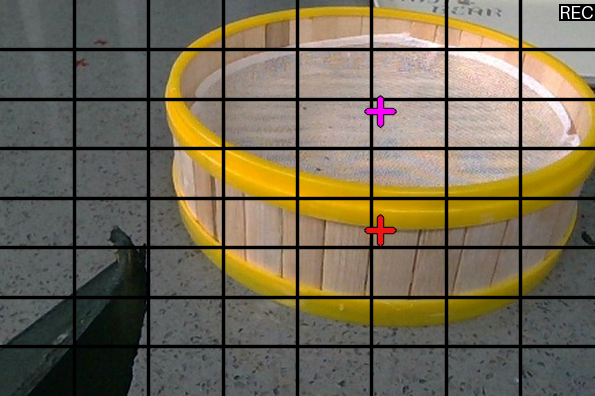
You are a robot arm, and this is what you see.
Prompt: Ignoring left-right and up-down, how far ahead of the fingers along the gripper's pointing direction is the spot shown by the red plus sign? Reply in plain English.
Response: Around 0.080 metres to go.

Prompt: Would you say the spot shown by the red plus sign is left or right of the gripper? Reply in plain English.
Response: Should be right.

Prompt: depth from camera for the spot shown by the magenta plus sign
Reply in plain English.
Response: Depth: 0.324 metres.

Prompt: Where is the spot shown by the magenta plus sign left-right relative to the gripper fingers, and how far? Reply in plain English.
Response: 0.029 metres to the right or so.

